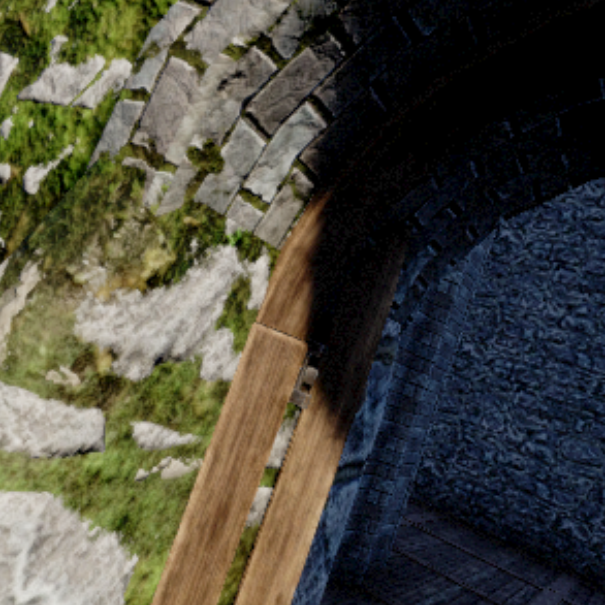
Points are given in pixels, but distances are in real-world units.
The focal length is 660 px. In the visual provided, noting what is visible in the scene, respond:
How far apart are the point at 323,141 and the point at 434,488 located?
18.2 metres

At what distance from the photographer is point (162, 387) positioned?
188cm

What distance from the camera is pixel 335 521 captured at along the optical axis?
333 cm

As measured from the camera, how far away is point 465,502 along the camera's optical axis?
1867 cm

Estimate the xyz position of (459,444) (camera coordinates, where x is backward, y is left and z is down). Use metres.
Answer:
(-19.03, -4.09, 3.76)

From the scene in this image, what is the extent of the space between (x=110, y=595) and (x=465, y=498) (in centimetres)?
1791

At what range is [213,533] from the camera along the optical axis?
233cm

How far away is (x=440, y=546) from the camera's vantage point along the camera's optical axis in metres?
14.1

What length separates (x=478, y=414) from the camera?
62.3 feet

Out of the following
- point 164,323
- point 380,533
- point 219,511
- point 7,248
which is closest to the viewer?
point 164,323

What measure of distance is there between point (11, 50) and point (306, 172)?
1171mm

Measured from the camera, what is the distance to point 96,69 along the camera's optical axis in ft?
6.50

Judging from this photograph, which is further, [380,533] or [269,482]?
[380,533]

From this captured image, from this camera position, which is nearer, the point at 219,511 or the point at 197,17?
the point at 197,17

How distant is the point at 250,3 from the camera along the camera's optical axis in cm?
159

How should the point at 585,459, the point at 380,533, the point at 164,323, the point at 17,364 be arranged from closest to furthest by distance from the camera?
the point at 17,364 < the point at 164,323 < the point at 380,533 < the point at 585,459

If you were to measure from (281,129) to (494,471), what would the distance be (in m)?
18.0

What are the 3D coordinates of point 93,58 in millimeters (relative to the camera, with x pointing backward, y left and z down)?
(-1998, 675, -787)

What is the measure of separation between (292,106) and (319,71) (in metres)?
0.12

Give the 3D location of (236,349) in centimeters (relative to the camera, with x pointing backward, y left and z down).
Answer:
(-216, 23, 15)

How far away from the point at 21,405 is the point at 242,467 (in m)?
1.02

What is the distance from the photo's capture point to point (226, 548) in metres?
2.44

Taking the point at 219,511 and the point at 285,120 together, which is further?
the point at 219,511
